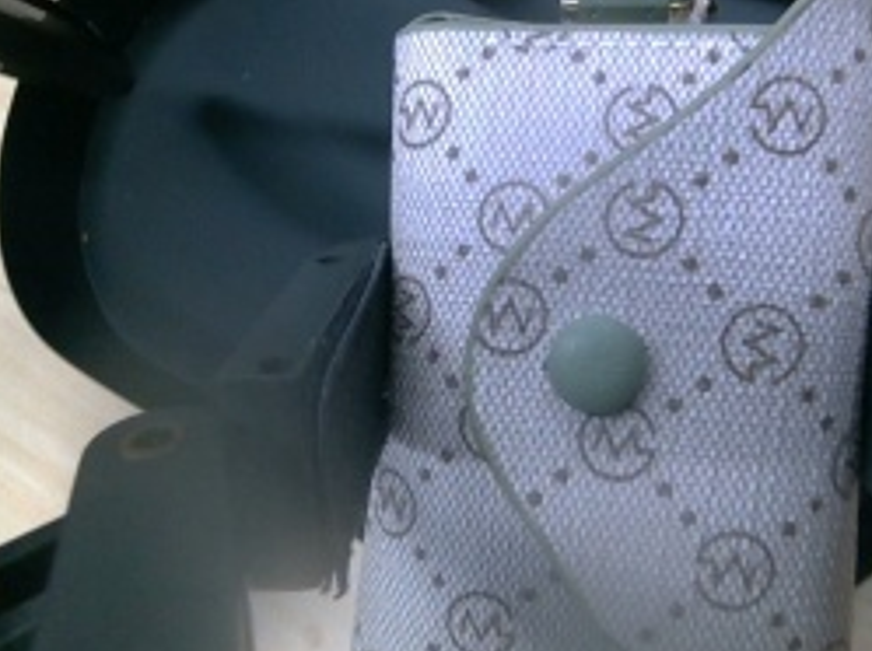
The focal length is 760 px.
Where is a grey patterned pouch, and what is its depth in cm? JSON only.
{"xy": [635, 351], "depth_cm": 7.2}
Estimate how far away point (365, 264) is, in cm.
8.6
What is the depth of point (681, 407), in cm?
7.3
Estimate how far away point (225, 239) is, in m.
0.241
